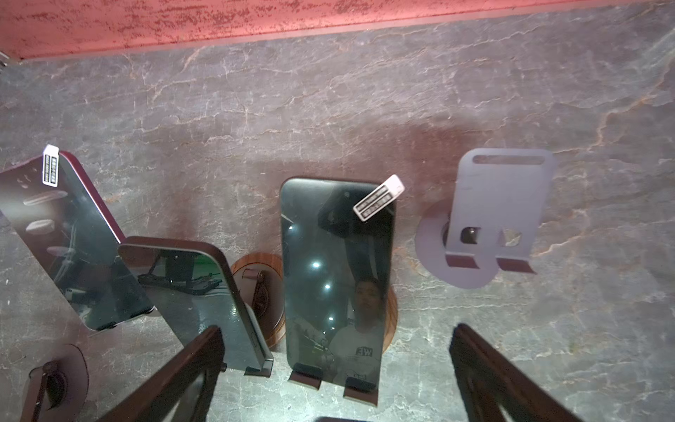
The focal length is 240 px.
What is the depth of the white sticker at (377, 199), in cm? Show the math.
Physical size ≈ 3.0 cm
Edges: (357, 216), (400, 181)
Size in the image = √((400 − 357)² + (216 − 181)²) = 55 px
Depth = focal length × physical size / size in the image = 240 × 3.0 / 55 = 13.1 cm
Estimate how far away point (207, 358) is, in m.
0.09
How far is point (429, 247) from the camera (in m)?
0.25
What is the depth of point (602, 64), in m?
0.27
